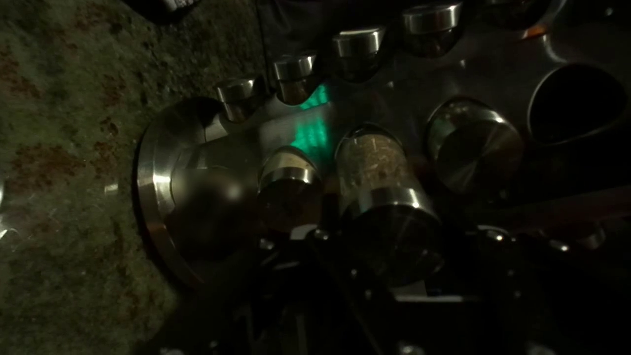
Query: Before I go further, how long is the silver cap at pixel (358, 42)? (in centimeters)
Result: 3.8
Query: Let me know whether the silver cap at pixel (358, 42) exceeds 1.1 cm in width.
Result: yes
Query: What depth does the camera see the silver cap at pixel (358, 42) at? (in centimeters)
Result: 28.1
